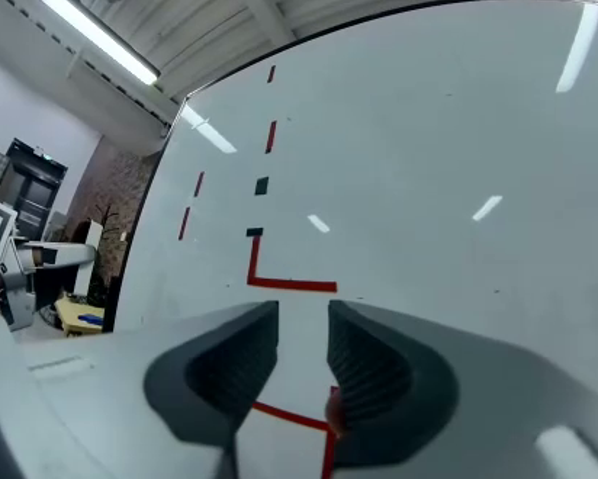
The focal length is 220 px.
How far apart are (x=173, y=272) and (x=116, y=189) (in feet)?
11.210

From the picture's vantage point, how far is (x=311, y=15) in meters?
1.037

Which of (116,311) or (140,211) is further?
(140,211)

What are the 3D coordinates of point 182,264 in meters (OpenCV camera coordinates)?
(-0.193, 0.047, 0.345)

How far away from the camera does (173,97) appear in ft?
6.266

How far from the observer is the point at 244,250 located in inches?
11.53

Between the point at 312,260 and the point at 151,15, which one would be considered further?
the point at 151,15

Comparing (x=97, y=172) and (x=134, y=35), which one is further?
(x=97, y=172)

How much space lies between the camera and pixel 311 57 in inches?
13.45

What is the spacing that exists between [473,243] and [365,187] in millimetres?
126

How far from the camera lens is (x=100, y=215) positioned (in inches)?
111.16

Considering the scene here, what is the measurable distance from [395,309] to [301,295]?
3.85 inches

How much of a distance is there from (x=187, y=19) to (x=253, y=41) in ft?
1.857

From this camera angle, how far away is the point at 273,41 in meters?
1.145

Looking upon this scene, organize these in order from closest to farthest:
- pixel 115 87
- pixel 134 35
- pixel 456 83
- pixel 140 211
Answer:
pixel 456 83 → pixel 140 211 → pixel 134 35 → pixel 115 87

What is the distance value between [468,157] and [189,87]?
252.0 centimetres

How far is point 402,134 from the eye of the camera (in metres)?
0.228

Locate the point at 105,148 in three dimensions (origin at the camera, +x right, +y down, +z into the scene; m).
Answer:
(-4.816, -1.992, 4.021)

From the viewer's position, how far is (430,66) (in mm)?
225

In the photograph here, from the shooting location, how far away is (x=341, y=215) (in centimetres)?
24.3

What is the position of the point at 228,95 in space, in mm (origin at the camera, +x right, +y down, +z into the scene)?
(-174, -342, 440)

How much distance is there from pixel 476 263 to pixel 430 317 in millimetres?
64

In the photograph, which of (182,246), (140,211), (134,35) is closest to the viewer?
(182,246)
